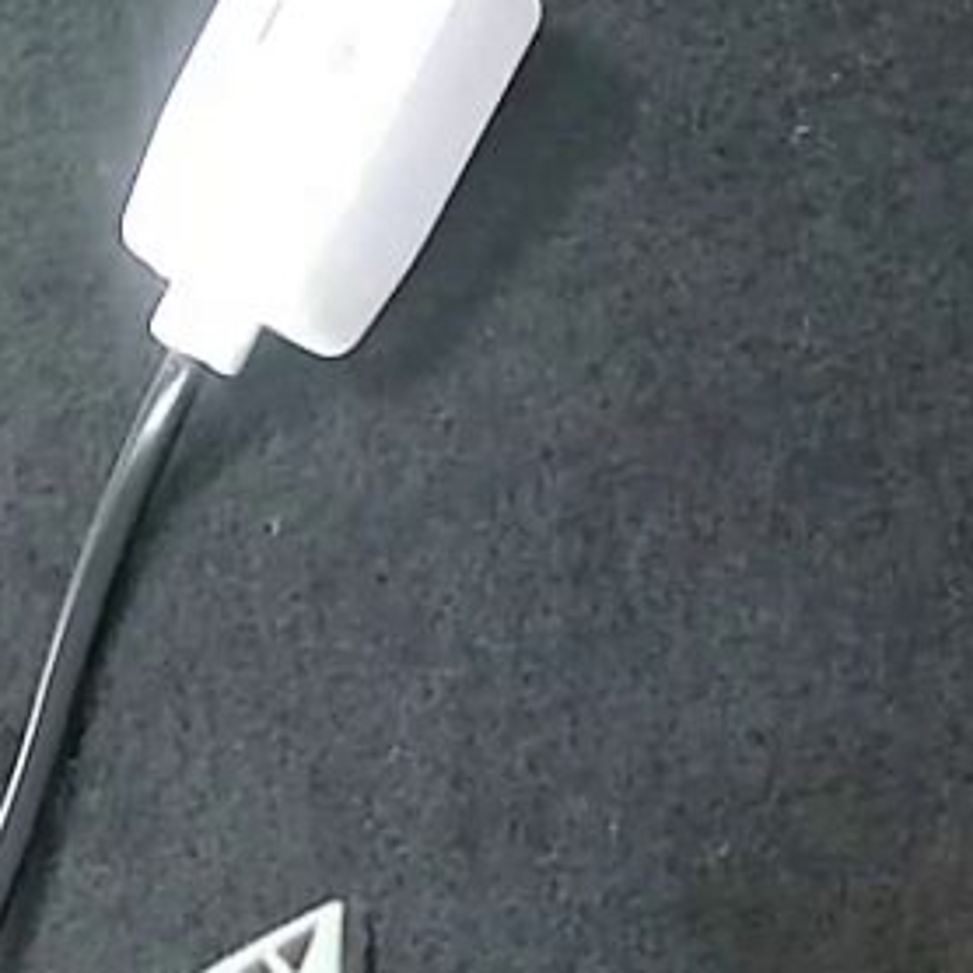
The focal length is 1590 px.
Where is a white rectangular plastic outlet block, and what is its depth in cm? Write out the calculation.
Position in the image: (358, 50)
Edge pixels: (189, 56), (451, 190)
Apparent span = √((451 − 189)² + (190 − 56)²) = 294 px
True span ≈ 3.4 cm
Depth = focal length × true span ÷ apparent span = 1590 × 3.4 ÷ 294 = 18.4 cm
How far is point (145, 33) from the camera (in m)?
0.221
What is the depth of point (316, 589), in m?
0.186
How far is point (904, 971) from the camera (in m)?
0.152
